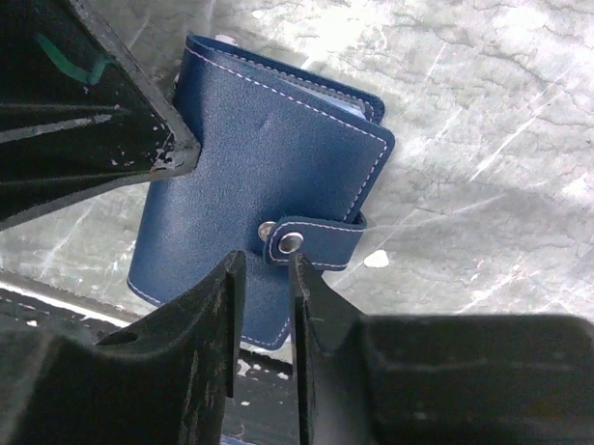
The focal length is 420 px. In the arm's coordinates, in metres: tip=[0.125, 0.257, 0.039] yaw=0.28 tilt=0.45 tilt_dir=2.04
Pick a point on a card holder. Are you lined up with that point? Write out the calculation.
Card holder: pixel (268, 199)
Going straight down, the gripper lands at: (267, 259)
Offset right in the image ≈ -0.001 m
Offset up in the image ≈ 0.020 m
Image right, in the arm's axes = (cos(yaw), sin(yaw)) = (cos(0.28), sin(0.28)) = (0.961, 0.276)
Image up, in the arm's axes = (-sin(yaw), cos(yaw)) = (-0.276, 0.961)
Move = offset right × image right + offset up × image up = -0.001 × (0.961, 0.276) + 0.020 × (-0.276, 0.961) = (-0.006, 0.019) m
Target = tip + move = (0.125, 0.257) + (-0.006, 0.019) = (0.119, 0.276) m
Distance to move = √((-0.006)² + 0.019²) = 0.01992 m
Lined up (within 0.02 m)? 0.01992 < 0.02, so yes
